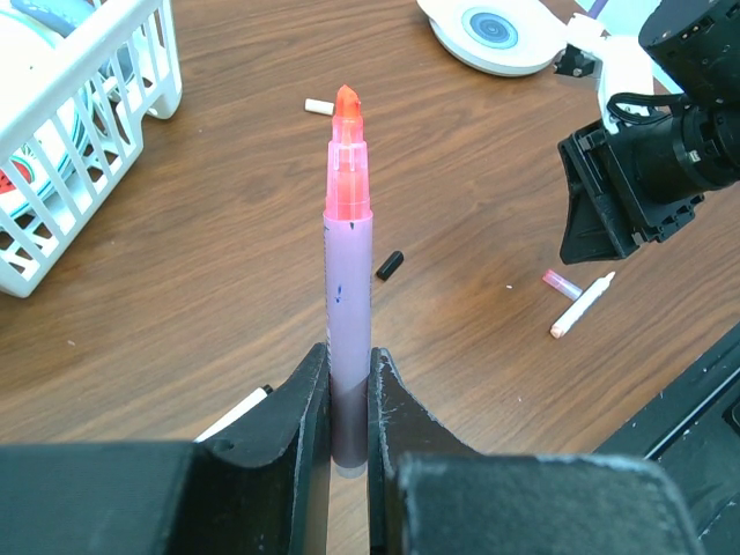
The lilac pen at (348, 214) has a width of 1.0 cm.
